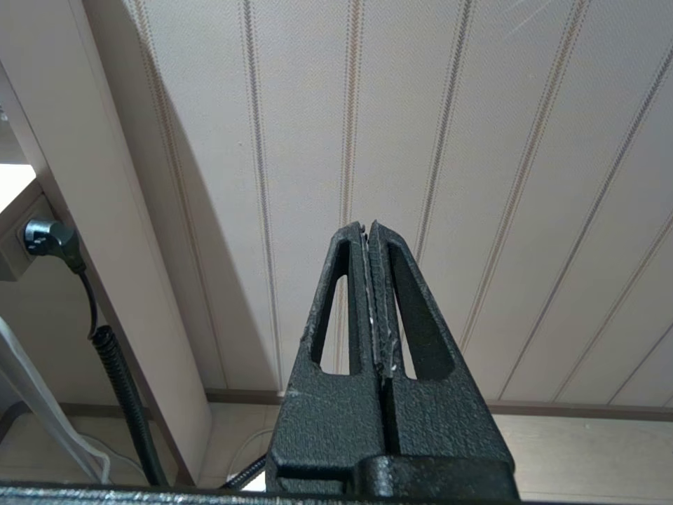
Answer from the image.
<question>When you look at this picture and think about how far things are from the camera, which would you say is nearer, the spot at pixel 127,264 or the spot at pixel 557,290?</question>
<answer>spot at pixel 127,264</answer>
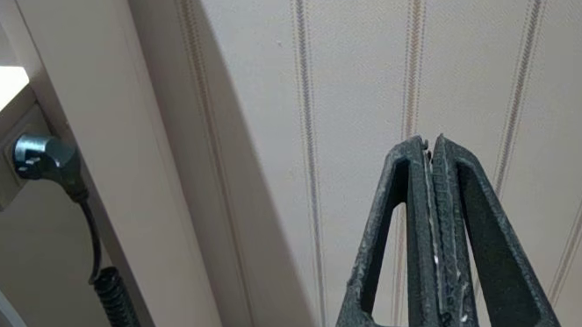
<question>When you look at this picture and think about how far things are from the camera, which would you say is nearer, the spot at pixel 196,177 or the spot at pixel 237,299?</question>
<answer>spot at pixel 196,177</answer>
